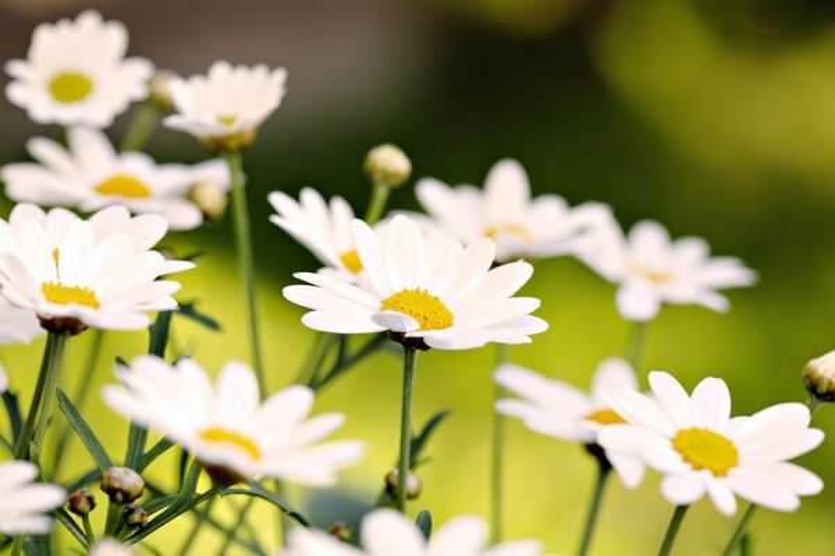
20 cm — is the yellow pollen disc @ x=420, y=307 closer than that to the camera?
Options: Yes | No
No
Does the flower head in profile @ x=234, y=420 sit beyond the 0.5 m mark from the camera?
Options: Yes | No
No
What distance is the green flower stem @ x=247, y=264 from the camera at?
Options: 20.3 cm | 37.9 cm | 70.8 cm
37.9 cm
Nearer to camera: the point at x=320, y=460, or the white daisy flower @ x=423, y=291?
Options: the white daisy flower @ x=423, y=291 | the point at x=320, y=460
the point at x=320, y=460
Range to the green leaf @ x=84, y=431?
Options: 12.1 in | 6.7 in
12.1 in
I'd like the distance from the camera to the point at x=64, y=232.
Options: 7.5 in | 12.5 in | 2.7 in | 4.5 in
12.5 in
